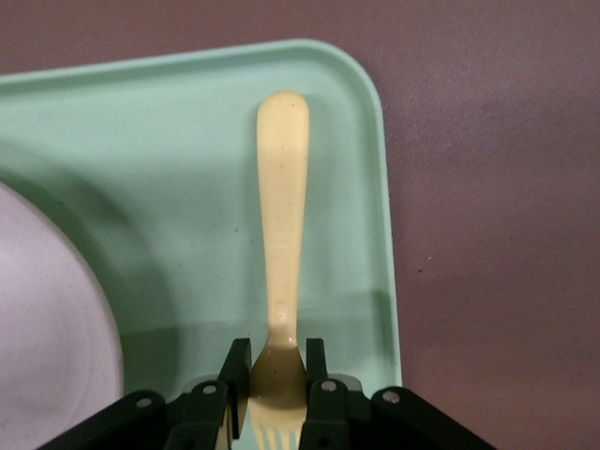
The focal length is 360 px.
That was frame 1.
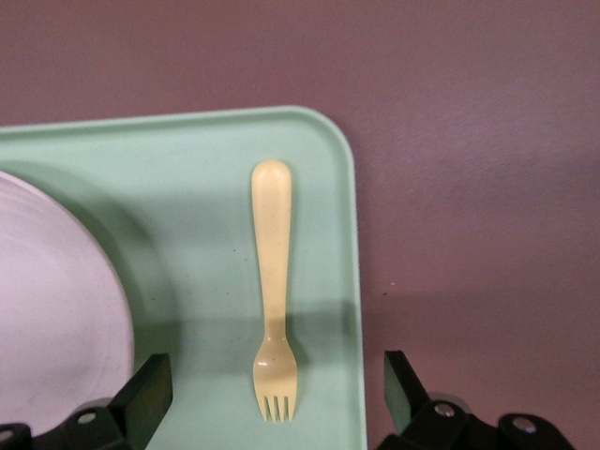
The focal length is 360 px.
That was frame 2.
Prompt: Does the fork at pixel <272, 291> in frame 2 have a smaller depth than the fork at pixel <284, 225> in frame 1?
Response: No.

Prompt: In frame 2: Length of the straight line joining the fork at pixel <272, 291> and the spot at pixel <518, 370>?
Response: 15.5 centimeters.

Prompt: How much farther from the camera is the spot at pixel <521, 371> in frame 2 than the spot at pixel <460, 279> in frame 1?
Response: 3.8 centimeters.

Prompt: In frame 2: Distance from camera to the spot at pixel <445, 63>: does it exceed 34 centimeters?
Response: No.

